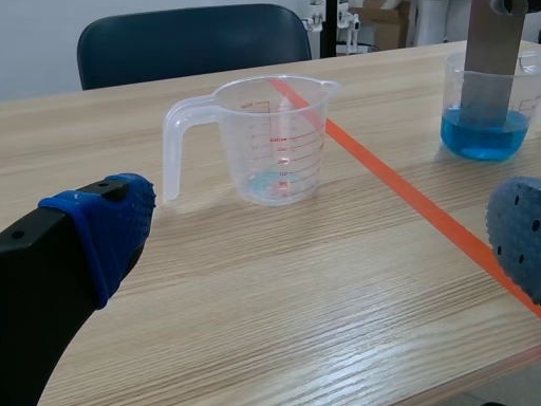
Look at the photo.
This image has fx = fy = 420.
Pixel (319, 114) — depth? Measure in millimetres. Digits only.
301
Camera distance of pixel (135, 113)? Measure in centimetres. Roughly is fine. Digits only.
54
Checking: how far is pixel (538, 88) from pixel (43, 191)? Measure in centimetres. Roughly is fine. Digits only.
44
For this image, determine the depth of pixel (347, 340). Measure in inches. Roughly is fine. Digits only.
9
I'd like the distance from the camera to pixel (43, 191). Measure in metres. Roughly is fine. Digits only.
0.38
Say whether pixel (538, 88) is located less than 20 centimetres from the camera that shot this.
No
